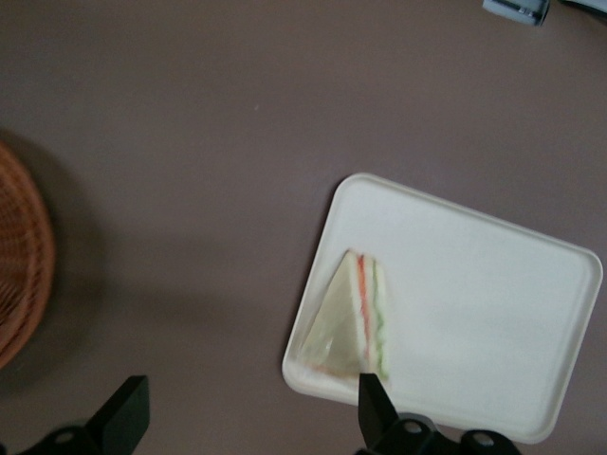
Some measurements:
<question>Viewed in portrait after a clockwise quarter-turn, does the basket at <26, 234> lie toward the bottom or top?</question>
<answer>Top</answer>
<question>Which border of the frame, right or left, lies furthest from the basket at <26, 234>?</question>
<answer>Right</answer>
